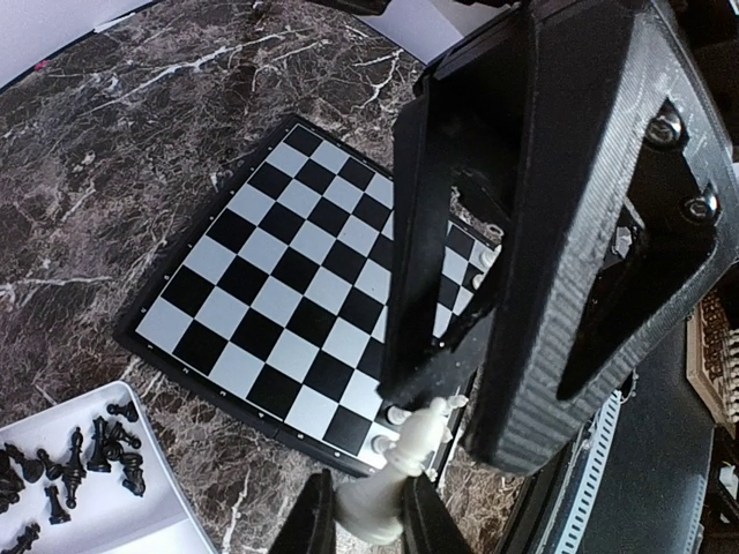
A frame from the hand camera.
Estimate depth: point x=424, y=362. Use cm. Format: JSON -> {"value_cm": 9.5}
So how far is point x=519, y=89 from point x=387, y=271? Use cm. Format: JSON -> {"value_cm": 27.5}
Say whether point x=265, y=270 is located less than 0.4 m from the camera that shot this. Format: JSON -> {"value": true}
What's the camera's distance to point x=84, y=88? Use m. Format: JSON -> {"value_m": 0.321}
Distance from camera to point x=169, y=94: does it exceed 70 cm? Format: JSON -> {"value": false}
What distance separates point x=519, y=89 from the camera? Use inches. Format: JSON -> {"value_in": 3.3}
